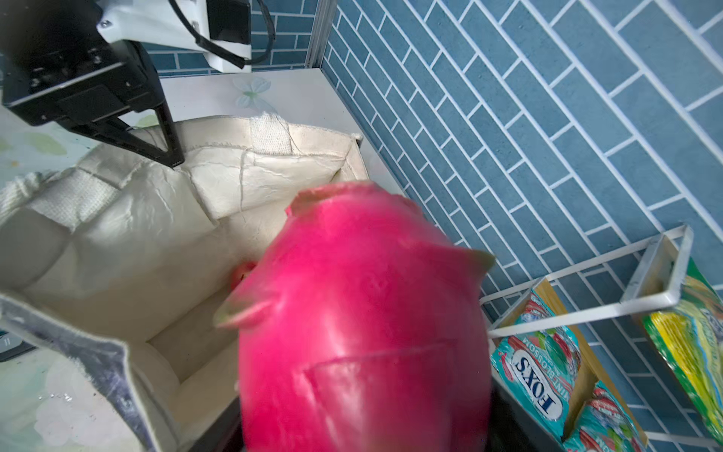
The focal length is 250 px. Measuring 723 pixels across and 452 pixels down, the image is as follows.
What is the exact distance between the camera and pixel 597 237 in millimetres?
420

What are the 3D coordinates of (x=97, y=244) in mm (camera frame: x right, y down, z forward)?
(-200, 6, 187)

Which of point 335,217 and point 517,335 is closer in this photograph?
point 335,217

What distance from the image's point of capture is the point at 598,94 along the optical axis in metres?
0.357

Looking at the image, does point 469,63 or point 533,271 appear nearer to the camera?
point 469,63

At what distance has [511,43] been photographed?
40.7cm

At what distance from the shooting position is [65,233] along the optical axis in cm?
17.1

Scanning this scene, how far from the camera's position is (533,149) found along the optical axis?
1.441 feet

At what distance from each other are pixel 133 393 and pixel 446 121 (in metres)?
0.582

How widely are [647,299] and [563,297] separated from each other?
29.5cm

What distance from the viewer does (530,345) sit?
365 millimetres

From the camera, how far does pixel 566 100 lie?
384 millimetres

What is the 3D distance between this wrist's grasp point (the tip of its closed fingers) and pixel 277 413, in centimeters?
4.4

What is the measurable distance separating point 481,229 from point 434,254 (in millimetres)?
559

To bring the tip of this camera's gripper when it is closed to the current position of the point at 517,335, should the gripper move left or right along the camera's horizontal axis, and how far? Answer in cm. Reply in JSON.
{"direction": "right", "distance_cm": 21.7}

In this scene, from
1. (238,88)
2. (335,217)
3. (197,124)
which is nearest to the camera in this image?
(335,217)

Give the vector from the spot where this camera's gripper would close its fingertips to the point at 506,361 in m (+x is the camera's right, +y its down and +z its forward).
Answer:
(0.192, 0.110, 0.255)

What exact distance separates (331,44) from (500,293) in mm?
743

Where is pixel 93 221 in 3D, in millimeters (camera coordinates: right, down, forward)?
(-200, -10, 185)

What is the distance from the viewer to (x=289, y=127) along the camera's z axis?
9.52 inches

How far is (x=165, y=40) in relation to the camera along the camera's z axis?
163 millimetres

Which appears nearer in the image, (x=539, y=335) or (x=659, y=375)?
(x=539, y=335)

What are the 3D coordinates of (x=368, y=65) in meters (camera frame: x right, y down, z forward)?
(0.002, -0.396, 0.630)

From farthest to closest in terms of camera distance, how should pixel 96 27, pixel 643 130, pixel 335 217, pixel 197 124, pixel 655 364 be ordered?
pixel 655 364 → pixel 643 130 → pixel 197 124 → pixel 96 27 → pixel 335 217

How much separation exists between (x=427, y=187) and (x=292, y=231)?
60.0 cm

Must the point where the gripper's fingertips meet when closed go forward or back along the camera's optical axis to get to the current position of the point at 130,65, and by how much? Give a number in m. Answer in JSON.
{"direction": "forward", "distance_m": 0.053}

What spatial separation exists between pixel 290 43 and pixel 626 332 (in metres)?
0.935
